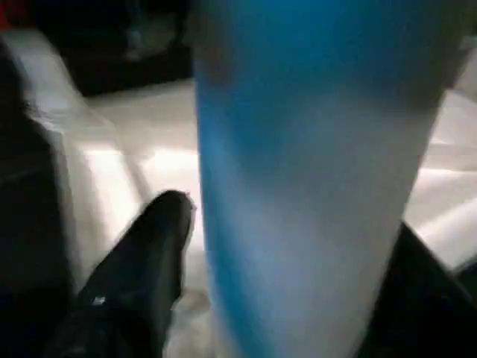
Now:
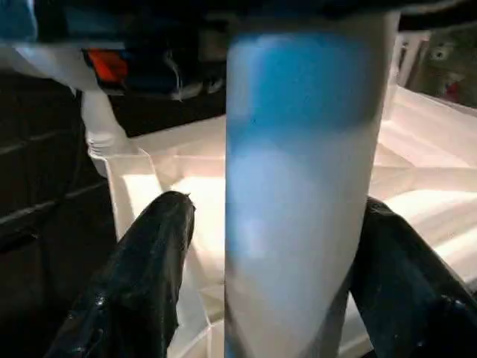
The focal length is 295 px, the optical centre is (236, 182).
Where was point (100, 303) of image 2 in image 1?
on the gripper
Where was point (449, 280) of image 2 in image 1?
on the gripper
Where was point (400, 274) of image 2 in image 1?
on the gripper
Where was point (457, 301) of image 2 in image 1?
on the gripper
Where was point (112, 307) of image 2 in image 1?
on the gripper
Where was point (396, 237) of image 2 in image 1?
on the gripper
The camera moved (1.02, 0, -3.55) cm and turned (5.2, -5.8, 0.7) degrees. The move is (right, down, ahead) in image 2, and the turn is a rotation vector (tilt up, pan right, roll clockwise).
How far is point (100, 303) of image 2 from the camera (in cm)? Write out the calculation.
Same point in image 1: it moves with the camera, so can't triangulate
Estimated depth ≈ 5.5 cm
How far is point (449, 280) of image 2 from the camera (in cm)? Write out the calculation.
Same point in image 1: it moves with the camera, so can't triangulate
Estimated depth ≈ 6.0 cm
